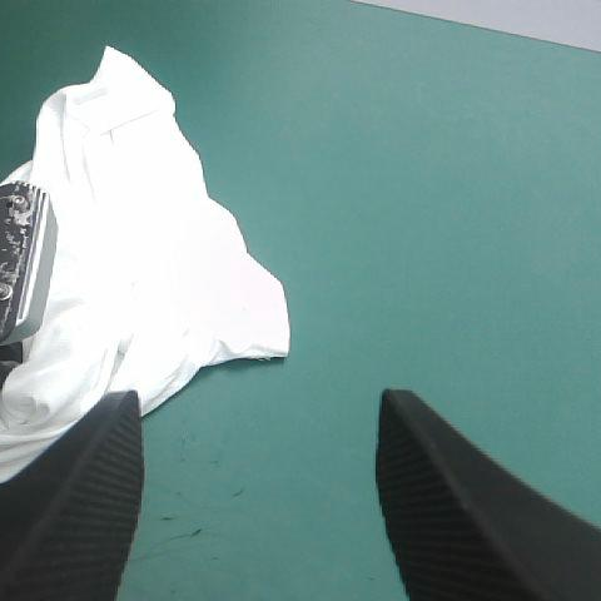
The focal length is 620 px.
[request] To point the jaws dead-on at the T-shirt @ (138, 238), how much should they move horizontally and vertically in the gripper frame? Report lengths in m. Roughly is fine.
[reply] Move the gripper 0.09 m left and 0.07 m down.
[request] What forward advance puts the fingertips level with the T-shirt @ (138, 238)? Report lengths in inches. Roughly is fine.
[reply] Estimated 13 in.
